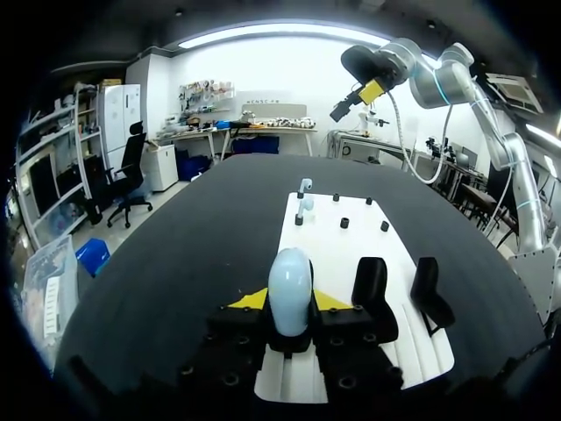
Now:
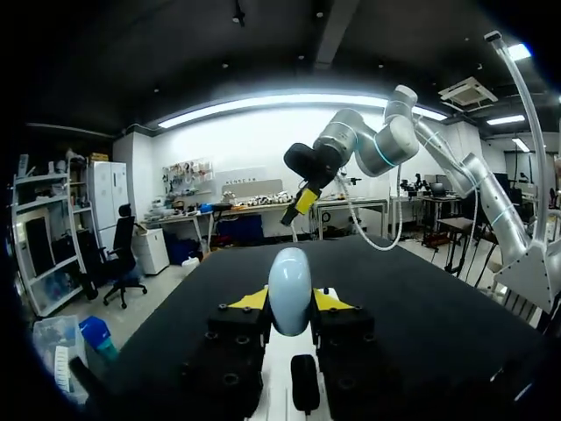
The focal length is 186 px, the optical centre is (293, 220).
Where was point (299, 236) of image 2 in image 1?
hidden
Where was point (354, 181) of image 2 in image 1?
[381, 122]
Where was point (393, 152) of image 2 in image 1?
[451, 89]
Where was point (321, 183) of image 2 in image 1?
[385, 84]
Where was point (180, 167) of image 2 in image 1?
[199, 85]
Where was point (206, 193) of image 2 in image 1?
[224, 110]
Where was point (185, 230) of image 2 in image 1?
[198, 146]
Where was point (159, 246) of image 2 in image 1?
[170, 162]
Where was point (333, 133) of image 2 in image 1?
[394, 51]
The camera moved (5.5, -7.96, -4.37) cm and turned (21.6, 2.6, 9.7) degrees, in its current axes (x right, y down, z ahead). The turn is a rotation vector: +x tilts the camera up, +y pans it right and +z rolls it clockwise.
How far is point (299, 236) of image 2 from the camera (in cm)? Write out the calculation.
In image 1: hidden, so can't triangulate
Estimated depth ~ 330.9 cm
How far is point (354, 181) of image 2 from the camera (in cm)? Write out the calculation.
In image 1: (381, 122)
Lens distortion: too large to triangulate
Estimated depth ~ 263.2 cm
